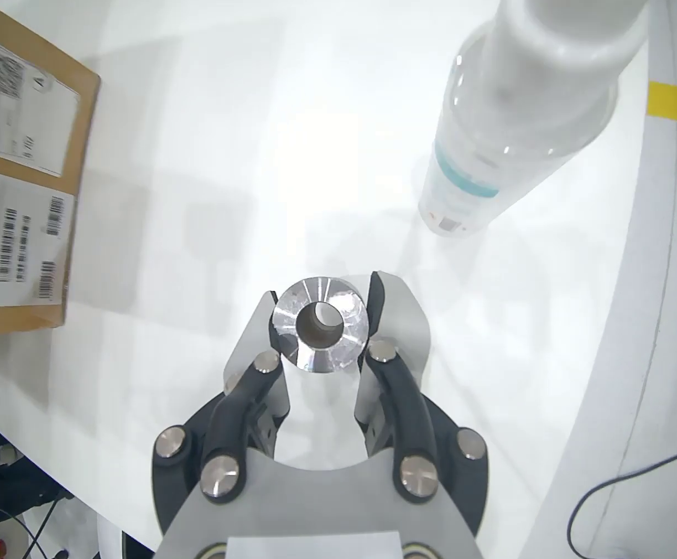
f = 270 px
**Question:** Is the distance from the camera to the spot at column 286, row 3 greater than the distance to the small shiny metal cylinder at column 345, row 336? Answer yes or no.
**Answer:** Yes

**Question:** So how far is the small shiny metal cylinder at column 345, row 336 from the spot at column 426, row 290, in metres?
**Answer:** 0.079

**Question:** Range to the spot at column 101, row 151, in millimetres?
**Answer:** 217

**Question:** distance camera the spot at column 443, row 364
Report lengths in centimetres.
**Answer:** 15.6

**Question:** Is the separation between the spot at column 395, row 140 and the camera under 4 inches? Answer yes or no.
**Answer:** No

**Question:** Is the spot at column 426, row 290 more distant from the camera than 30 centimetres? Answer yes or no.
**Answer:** No

